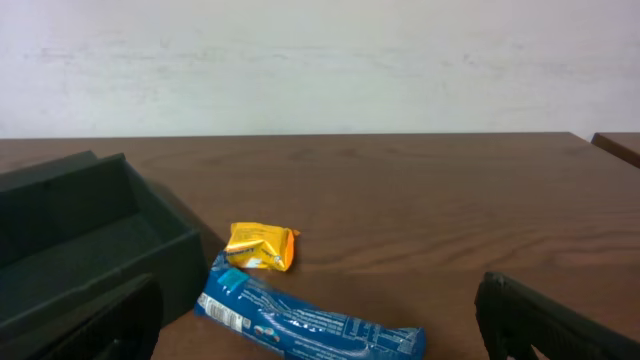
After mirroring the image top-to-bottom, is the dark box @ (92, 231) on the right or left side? left
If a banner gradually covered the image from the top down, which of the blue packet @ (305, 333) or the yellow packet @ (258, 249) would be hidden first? the yellow packet
